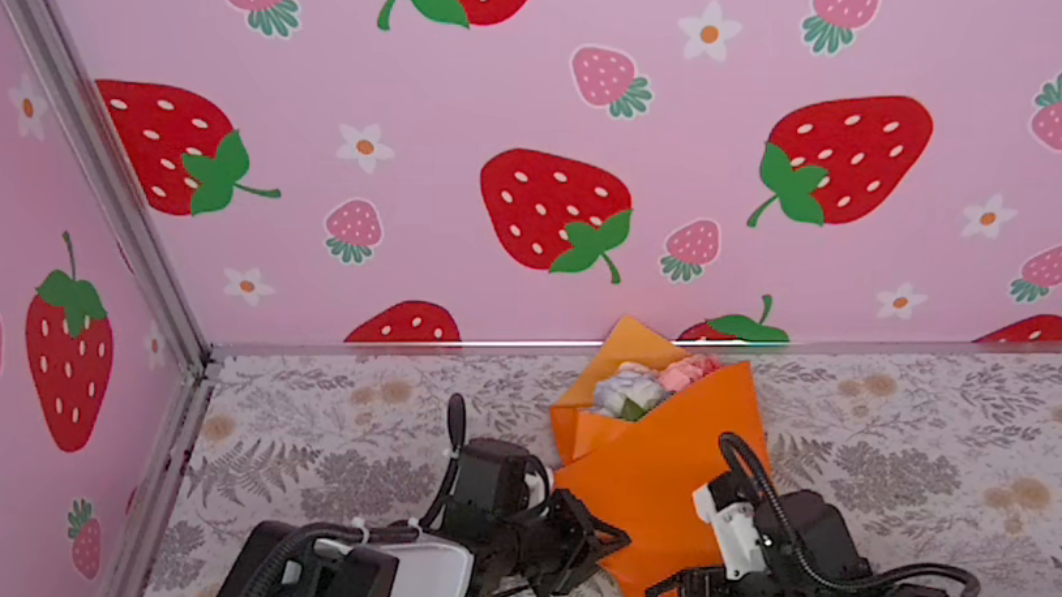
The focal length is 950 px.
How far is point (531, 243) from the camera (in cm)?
115.4
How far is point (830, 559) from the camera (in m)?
0.712
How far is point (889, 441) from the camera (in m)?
1.149
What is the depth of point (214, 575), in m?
1.031
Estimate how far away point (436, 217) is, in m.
1.125
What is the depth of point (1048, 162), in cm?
107.3
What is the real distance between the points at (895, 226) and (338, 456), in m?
0.721
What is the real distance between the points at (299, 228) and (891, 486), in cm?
76.3
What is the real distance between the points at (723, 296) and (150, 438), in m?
0.746
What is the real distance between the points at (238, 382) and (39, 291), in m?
0.290
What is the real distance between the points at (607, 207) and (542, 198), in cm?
7.9
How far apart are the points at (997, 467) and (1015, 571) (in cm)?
14.6
